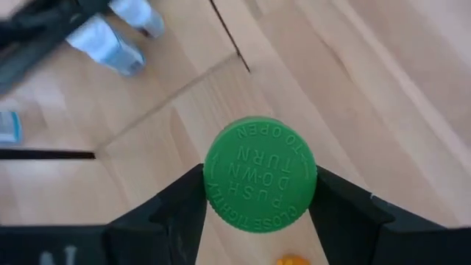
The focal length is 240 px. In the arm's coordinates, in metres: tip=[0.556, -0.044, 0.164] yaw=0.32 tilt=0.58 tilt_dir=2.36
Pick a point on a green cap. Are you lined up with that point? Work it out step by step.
Green cap: at (260, 169)
Going straight down, the gripper lands at: (259, 172)
Gap right in the picture ≈ 0.004 m
Gap up in the picture ≈ 0.002 m
Picture right, in the arm's axes = (cos(yaw), sin(yaw)) = (cos(0.32), sin(0.32)) = (0.949, 0.315)
Picture up, in the arm's axes = (-sin(yaw), cos(yaw)) = (-0.315, 0.949)
Move = gap right · picture right + gap up · picture up = 0.004 · (0.949, 0.315) + 0.002 · (-0.315, 0.949) = (0.003, 0.003) m
Goal = tip + move = (0.556, -0.044) + (0.003, 0.003) = (0.559, -0.041) m
Distance to move = √(0.003² + 0.003²) = 0.004 m
Lined up (within 0.02 m)? 0.004 < 0.02, so yes
